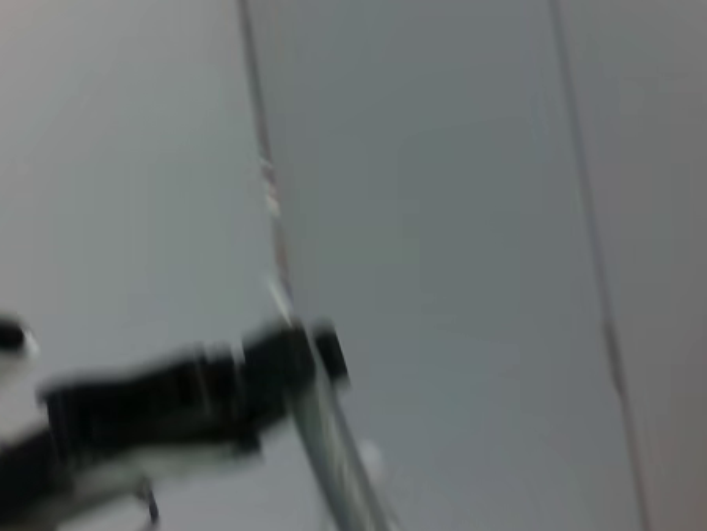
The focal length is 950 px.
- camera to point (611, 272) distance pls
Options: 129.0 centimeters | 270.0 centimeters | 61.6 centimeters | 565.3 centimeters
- 61.6 centimeters
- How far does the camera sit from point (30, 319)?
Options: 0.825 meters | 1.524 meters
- 0.825 meters
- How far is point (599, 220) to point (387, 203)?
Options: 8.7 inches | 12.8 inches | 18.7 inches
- 8.7 inches
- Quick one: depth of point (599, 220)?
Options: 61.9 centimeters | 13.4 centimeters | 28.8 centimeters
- 61.9 centimeters
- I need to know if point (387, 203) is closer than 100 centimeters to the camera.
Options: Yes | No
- Yes
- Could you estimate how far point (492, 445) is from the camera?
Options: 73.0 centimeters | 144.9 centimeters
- 73.0 centimeters
